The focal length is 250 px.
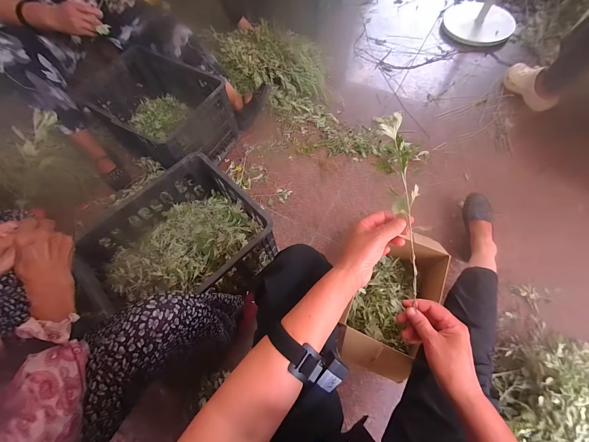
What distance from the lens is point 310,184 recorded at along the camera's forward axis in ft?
3.233

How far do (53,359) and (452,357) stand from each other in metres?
0.510

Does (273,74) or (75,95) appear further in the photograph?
(273,74)

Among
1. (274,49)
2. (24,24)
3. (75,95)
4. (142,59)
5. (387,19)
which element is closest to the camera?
(24,24)

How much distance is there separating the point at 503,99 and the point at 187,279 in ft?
4.664

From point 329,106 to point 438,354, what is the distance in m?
1.041

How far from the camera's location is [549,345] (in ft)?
2.273

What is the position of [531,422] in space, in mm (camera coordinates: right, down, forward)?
(554, 470, 592)

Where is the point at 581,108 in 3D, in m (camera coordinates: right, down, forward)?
(1.099, -0.429, 0.972)

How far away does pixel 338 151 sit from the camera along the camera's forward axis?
3.377 ft

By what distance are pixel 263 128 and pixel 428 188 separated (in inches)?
27.82

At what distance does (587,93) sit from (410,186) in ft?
2.423

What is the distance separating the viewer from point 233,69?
1133 millimetres

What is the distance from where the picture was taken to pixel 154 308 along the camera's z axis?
1.300ft

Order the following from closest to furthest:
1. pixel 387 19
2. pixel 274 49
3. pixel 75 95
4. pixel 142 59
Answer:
1. pixel 75 95
2. pixel 142 59
3. pixel 274 49
4. pixel 387 19

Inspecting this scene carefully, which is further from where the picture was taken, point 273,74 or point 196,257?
point 273,74

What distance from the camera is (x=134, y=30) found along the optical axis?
95.6 centimetres

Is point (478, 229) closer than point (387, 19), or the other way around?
point (478, 229)

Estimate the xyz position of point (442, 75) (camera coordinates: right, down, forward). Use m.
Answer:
(0.684, -0.671, 1.175)

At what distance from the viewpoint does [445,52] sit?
122.3cm

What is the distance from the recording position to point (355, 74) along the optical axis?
123.4 cm

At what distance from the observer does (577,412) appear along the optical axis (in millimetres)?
585

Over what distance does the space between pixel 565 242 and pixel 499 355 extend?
1.593ft
